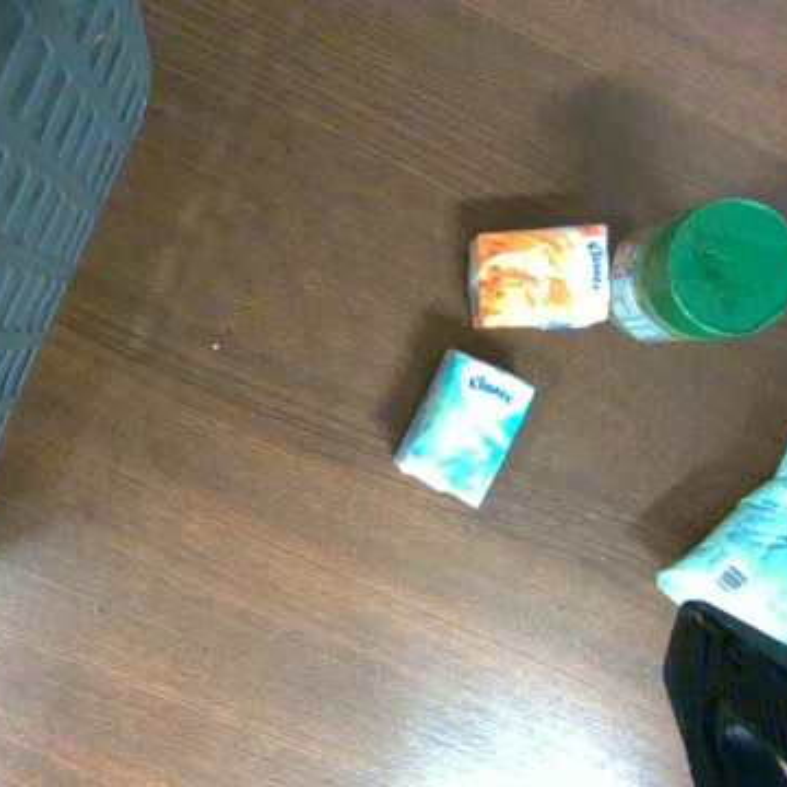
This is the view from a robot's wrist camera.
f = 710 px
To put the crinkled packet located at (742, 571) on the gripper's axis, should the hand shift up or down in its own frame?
down
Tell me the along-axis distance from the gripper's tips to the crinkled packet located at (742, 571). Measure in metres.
0.247 metres
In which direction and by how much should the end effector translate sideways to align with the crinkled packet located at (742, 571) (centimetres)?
23.9 centimetres to the right
